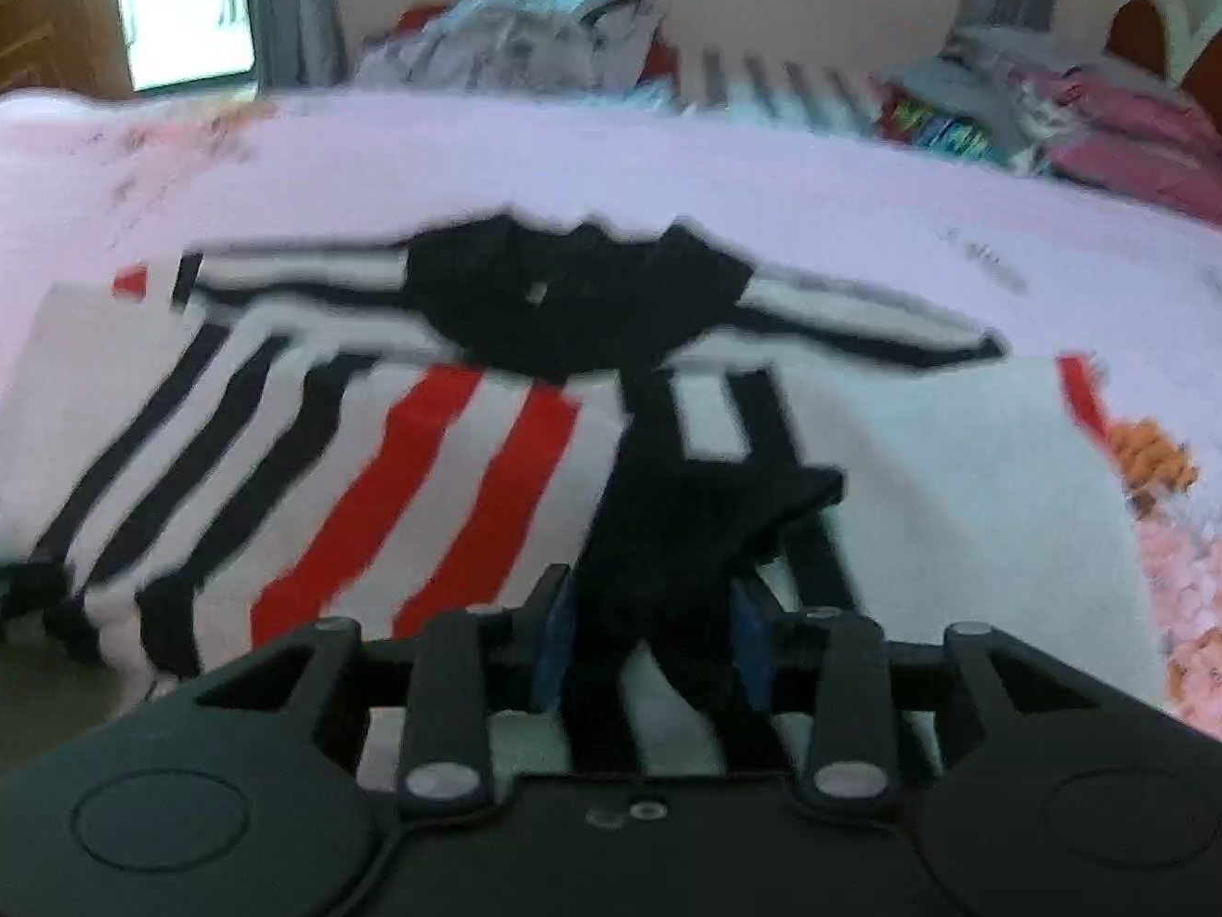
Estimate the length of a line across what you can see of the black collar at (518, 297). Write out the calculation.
Real size: about 14.0 cm
Edge pixels: (404, 292), (731, 308)
Size in the image = sqrt((731 - 404)^2 + (308 - 292)^2) = 327 px
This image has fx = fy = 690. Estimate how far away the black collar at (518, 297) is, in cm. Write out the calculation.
Distance = focal length * real size / size in the image = 690 * 14.0 / 327 = 29.5 cm
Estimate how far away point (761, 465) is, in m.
0.219
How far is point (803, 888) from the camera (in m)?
0.044
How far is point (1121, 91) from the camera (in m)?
0.796
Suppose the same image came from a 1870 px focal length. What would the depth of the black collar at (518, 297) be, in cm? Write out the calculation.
Distance = focal length * real size / size in the image = 1870 * 14.0 / 327 = 80.1 cm
